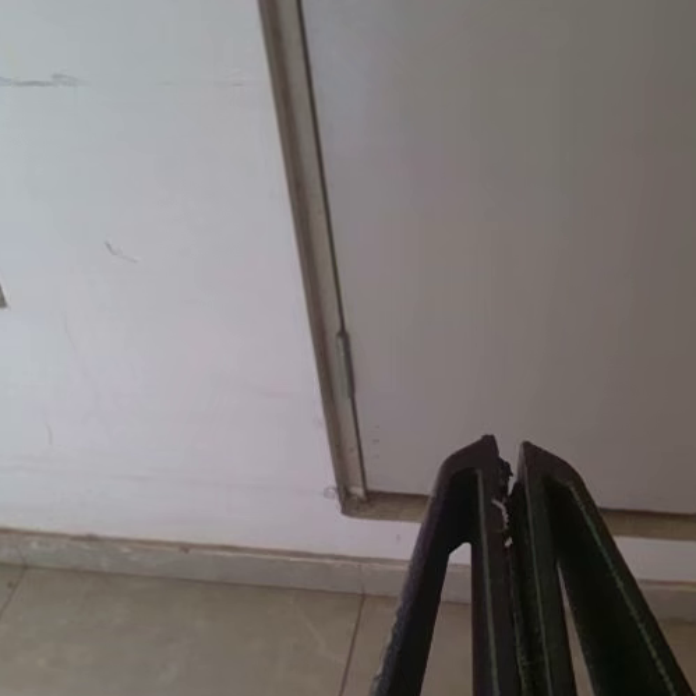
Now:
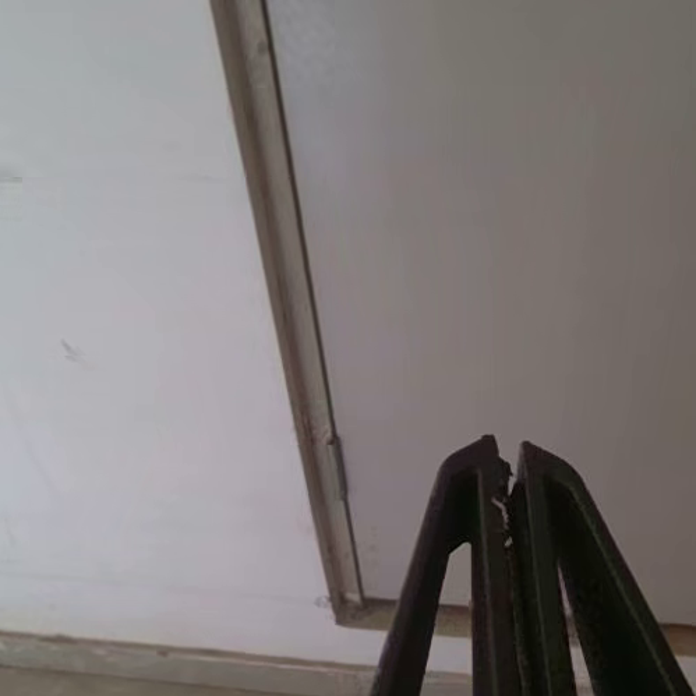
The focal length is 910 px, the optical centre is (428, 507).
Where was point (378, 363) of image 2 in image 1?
[382, 257]
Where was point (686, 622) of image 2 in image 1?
[656, 509]
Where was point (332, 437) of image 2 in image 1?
[341, 330]
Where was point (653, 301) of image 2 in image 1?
[619, 194]
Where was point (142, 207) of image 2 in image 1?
[181, 108]
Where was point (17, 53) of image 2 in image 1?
out of view
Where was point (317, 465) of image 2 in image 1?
[327, 356]
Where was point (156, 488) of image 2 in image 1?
[183, 381]
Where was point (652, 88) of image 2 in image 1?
out of view
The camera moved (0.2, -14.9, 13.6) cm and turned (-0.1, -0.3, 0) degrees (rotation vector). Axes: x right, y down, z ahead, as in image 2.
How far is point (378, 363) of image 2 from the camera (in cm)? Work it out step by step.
Same point in image 1: (382, 257)
Lens distortion: small
With the camera's turn undone = (382, 257) rotated by (0.1, 0.3, 0) degrees = (387, 255)
Parallax in y = 255 - 363 = -108 px
Pixels from centre = 255 - 507 = -252 px
Depth = (focal length * move down - pixels from centre * move ahead) / parallax = (910 * (-14.9) - (-252) * 13.6) / (-108) = (-13559 - (-3427.2)) / (-108) = -10131.8 / (-108) = 93.8 cm
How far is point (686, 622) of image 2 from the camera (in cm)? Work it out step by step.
Same point in image 1: (656, 509)
Lens distortion: small
With the camera's turn undone = (656, 509) rotated by (0.1, 0.3, 0) degrees = (661, 507)
Parallax in y = 507 - 622 = -115 px
Pixels from centre = 507 - 507 = 0 px
Depth = (focal length * move down - pixels from centre * move ahead) / parallax = (910 * (-14.9) - 0 * 13.6) / (-115) = (-13559 - 0) / (-115) = -13559 / (-115) = 117.9 cm
